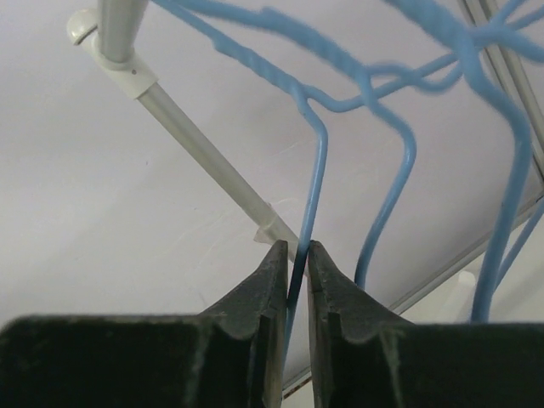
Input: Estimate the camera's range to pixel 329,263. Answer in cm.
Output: 11.2
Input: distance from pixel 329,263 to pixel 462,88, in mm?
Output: 554
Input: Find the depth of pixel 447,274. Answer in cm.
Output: 62.5
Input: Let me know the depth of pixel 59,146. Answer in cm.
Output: 51.6
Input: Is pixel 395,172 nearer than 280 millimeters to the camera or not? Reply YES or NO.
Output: NO
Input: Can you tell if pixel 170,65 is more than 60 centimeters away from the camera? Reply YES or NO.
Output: NO
